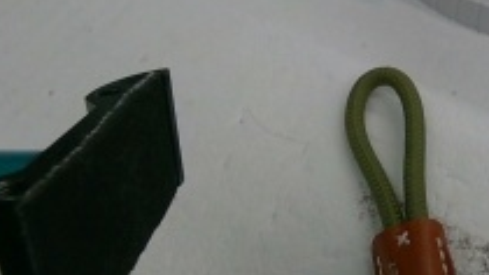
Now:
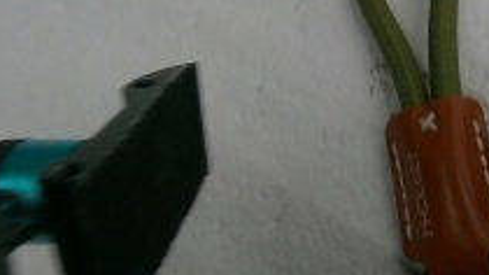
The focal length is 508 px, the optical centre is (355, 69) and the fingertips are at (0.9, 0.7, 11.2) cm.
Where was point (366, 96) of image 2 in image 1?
[357, 221]
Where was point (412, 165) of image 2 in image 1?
[392, 271]
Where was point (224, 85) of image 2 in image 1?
[247, 211]
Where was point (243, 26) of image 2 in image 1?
[263, 166]
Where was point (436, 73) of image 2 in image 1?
[409, 202]
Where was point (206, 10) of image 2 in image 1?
[234, 153]
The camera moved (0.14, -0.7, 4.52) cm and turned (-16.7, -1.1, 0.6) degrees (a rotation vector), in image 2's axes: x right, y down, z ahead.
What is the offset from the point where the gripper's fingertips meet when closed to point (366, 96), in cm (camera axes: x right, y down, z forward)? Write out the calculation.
In image 1: (357, 221)
Lens distortion: small
Without the rotation = (357, 221) rotated by (16.7, 1.1, -0.6) degrees = (367, 69)
Shift in y = 69 - 96 = -27 px
Pixels from centre = 69 - 69 = 0 px
Depth = (focal length * move down - pixels from centre * move ahead) / shift = (508 * (-0.7) - 0 * 4.52) / (-27) = (-355.6 - 0) / (-27) = -355.6 / (-27) = 13.2 cm
Right of the camera = (x - centre x) * depth / focal length = (366 - 355) * 13.2 / 508 = 0.3 cm
Down from the camera = (y - centre y) * depth / focal length = (96 - 69) * 13.2 / 508 = 0.7 cm
From the fingertips = (right, down, depth) - fingertips = (0.3, 0.7, 13.2) - (0.9, 0.7, 11.2) = (-0.6, 0.0, 2.0) cm
If I closed now, would that point be between the fingertips? no
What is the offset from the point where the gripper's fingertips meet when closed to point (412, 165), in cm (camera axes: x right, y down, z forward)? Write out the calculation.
In image 1: (392, 271)
Lens distortion: small
Without the rotation = (392, 271) rotated by (16.7, 1.1, -0.6) degrees = (400, 113)
Shift in y = 113 - 165 = -52 px
Pixels from centre = 113 - 69 = 44 px
Depth = (focal length * move down - pixels from centre * move ahead) / shift = (508 * (-0.7) - 44 * 4.52) / (-52) = (-355.6 - 198.88) / (-52) = -554.48 / (-52) = 10.7 cm
Right of the camera = (x - centre x) * depth / focal length = (412 - 355) * 10.7 / 508 = 1.2 cm
Down from the camera = (y - centre y) * depth / focal length = (165 - 69) * 10.7 / 508 = 2.0 cm
From the fingertips = (right, down, depth) - fingertips = (1.2, 2.0, 10.7) - (0.9, 0.7, 11.2) = (0.3, 1.3, -0.5) cm
If I closed now, would that point be between the fingertips? maybe
